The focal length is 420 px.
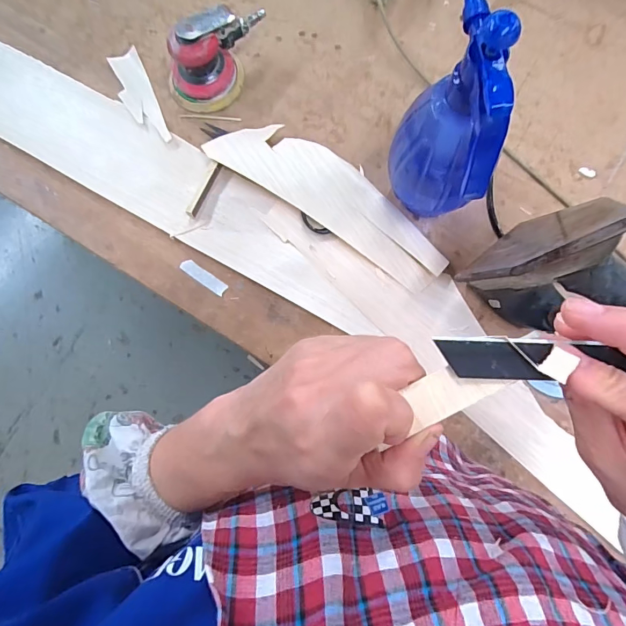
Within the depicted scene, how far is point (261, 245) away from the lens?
61.5cm

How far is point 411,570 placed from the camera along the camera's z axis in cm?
19.7

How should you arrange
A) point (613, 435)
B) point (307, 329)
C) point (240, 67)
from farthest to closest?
point (240, 67), point (307, 329), point (613, 435)

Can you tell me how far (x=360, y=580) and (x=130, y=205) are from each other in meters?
0.598

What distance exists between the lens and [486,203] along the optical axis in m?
0.604

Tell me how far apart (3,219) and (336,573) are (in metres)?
1.686

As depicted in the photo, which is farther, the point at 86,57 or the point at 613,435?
the point at 86,57

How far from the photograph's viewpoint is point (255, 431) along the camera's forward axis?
0.197 meters

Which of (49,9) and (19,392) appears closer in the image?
(49,9)

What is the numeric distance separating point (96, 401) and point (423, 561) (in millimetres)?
1436

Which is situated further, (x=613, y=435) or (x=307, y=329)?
(x=307, y=329)

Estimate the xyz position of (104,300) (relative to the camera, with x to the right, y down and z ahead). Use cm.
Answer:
(-69.0, -4.2, 139.6)

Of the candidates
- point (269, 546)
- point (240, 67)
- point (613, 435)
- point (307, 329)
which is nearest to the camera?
point (613, 435)

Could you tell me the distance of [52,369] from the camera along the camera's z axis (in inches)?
55.32

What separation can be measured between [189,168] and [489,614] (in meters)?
0.635

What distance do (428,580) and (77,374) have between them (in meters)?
1.509

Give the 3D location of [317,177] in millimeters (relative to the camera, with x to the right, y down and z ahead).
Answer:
(7, -194, 606)

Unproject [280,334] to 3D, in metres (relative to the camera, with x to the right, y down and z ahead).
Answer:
(-0.046, 0.030, 0.593)

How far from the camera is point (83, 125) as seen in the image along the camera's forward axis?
661 millimetres

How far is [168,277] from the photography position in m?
0.616

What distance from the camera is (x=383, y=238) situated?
0.594 meters

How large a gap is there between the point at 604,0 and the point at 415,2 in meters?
0.293

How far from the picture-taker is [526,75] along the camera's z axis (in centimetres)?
63.3
